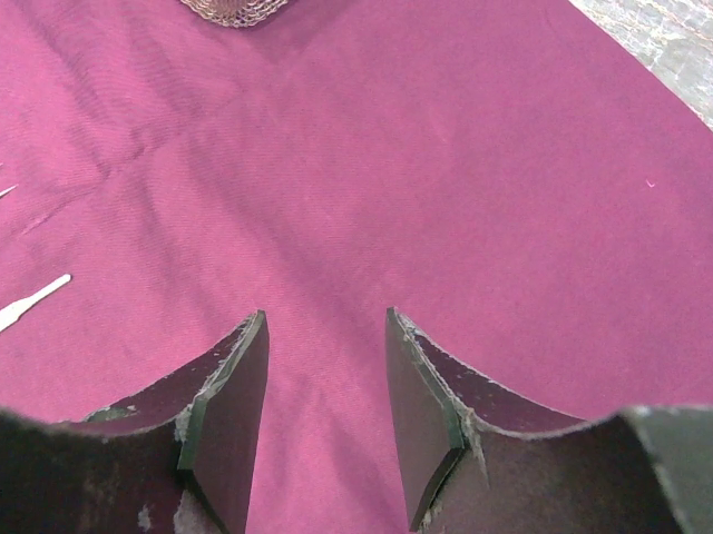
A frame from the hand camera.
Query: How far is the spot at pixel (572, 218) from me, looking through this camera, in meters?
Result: 0.295 metres
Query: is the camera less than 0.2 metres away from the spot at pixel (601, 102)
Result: No
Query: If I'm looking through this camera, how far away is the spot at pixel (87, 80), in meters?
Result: 0.286 metres
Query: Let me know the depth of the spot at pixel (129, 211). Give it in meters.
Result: 0.266 metres
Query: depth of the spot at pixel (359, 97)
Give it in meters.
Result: 0.302 metres
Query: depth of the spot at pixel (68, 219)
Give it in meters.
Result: 0.261 metres
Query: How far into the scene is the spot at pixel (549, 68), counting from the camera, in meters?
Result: 0.324 metres
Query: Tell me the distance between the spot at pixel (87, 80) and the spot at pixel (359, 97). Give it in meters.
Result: 0.168 metres
